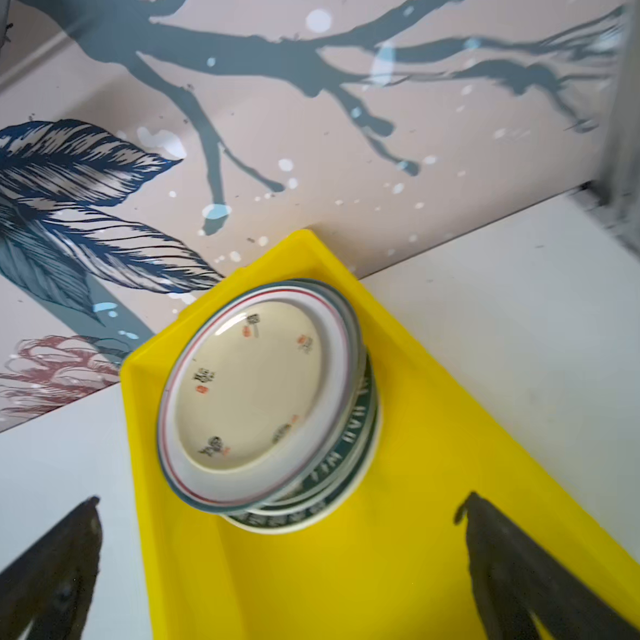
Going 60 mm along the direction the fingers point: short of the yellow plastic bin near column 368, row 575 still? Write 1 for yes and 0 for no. 1
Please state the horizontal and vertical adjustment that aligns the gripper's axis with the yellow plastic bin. Right 65 mm and down 204 mm
